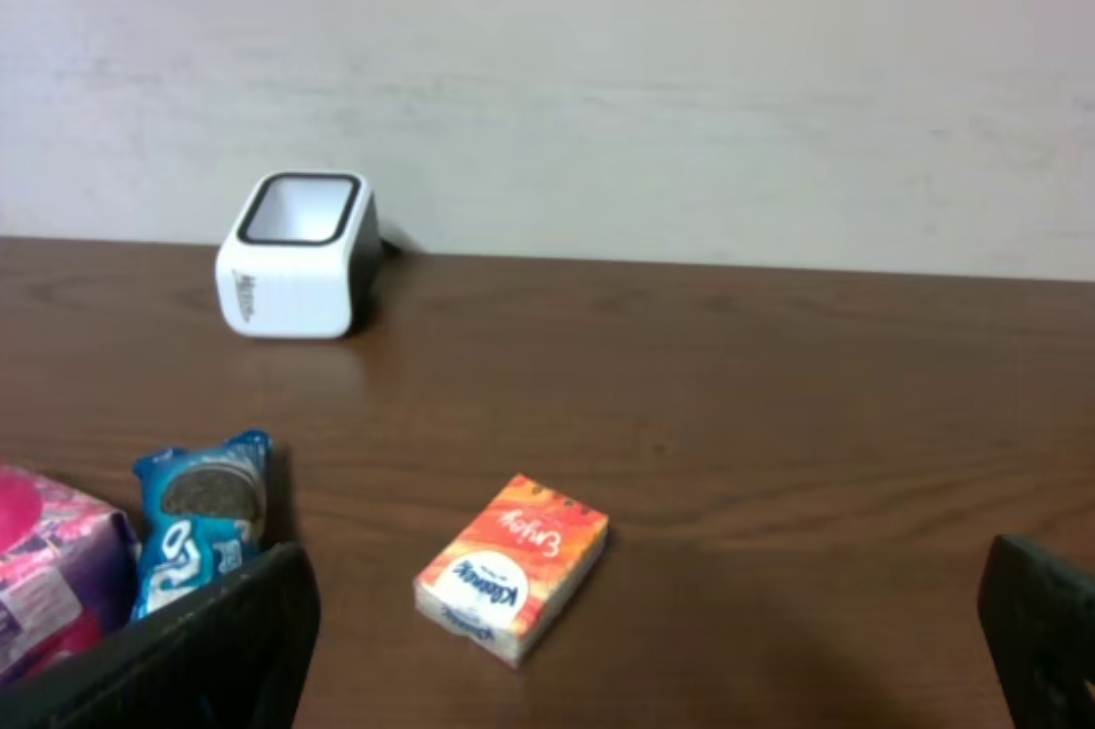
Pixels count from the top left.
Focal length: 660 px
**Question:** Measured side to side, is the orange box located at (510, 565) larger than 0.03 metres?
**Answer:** Yes.

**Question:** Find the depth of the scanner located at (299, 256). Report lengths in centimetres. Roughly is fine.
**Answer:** About 43 centimetres.

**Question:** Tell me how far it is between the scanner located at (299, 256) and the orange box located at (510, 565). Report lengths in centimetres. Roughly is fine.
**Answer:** About 28 centimetres.

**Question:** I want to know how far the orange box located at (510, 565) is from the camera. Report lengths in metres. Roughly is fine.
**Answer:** About 0.27 metres.

